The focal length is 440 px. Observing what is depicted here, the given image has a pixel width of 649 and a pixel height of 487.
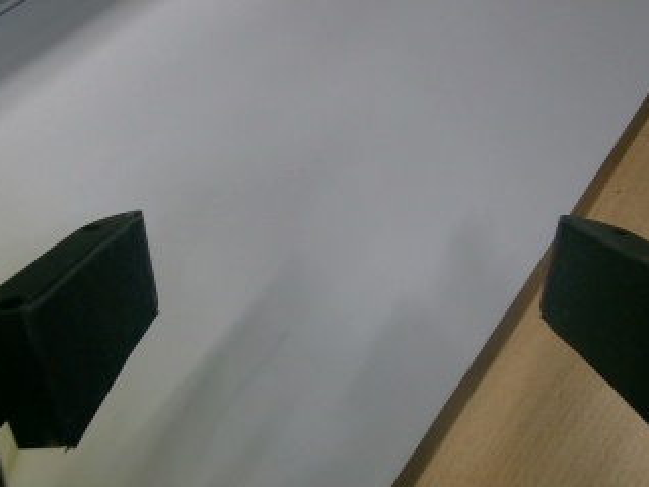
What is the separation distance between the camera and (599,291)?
3.15 inches

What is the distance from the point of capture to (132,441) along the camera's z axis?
0.377 feet

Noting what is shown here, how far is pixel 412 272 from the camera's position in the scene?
0.134 metres

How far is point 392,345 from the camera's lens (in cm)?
12.4

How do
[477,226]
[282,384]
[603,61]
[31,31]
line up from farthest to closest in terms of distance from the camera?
[31,31], [603,61], [477,226], [282,384]

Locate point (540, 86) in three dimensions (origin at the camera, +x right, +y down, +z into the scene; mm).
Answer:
(82, -60, 168)

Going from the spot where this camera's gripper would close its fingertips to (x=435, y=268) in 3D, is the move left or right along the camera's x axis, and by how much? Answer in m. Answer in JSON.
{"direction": "right", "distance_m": 0.025}

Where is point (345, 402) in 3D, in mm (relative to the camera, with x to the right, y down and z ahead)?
(6, 42, 117)

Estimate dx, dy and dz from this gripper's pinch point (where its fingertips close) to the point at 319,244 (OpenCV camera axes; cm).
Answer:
(-1.0, -0.2, 2.8)

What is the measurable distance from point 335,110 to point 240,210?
54 mm

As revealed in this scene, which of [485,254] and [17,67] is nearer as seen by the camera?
[485,254]

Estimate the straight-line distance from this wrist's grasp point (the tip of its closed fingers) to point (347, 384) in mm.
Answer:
37

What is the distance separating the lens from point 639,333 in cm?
7.2

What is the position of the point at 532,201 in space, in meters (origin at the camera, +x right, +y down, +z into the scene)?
(0.068, -0.014, 0.144)

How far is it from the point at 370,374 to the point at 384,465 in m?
0.023

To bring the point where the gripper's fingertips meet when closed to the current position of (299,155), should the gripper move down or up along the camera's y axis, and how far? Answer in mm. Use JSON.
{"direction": "up", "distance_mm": 34}

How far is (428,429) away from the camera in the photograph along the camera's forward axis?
4.48 inches

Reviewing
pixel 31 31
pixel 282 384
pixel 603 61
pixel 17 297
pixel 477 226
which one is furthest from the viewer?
pixel 31 31

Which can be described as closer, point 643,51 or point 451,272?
point 451,272

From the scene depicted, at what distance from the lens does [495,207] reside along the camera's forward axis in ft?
0.472

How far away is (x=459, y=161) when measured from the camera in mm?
153

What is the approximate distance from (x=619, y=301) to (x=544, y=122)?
103mm

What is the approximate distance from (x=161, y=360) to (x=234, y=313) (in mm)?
24

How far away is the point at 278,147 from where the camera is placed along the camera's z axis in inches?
6.27

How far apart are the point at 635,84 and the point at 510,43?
0.049 meters

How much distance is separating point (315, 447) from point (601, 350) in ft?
0.230

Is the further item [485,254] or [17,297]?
[485,254]
